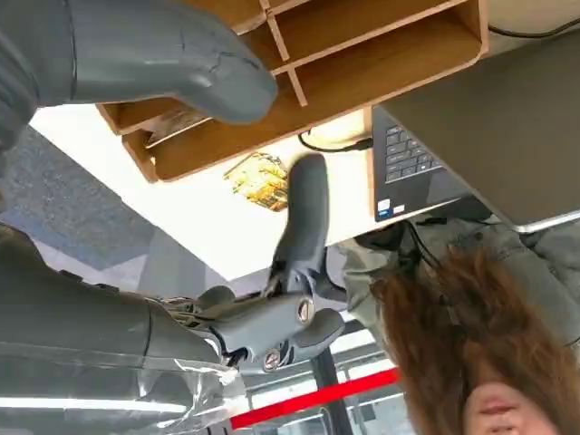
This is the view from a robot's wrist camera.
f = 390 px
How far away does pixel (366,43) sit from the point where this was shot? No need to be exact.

237 millimeters

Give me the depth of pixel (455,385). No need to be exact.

687 millimeters

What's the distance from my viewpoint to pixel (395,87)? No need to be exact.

216 millimeters

